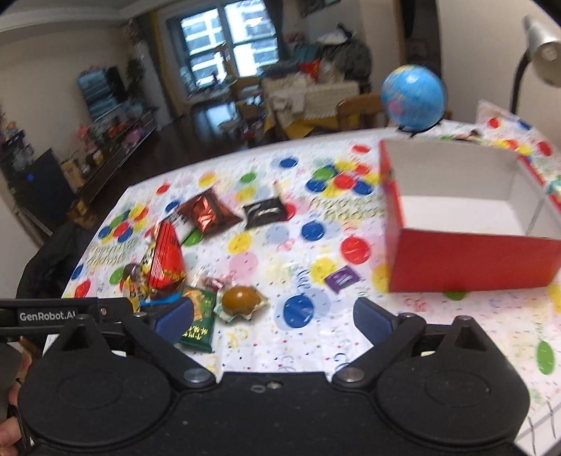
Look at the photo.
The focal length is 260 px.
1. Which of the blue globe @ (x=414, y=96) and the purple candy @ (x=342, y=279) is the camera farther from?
The blue globe.
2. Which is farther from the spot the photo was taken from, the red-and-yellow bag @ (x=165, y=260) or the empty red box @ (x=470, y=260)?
The red-and-yellow bag.
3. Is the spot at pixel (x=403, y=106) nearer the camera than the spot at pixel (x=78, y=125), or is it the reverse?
The spot at pixel (x=403, y=106).
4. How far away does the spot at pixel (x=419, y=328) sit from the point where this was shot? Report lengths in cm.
7.6 centimetres.
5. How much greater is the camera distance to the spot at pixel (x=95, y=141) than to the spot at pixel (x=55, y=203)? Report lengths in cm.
86.5 centimetres.
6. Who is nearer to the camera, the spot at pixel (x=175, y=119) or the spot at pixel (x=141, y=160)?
The spot at pixel (x=141, y=160).
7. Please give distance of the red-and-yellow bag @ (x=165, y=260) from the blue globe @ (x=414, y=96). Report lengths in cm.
50.3 centimetres.
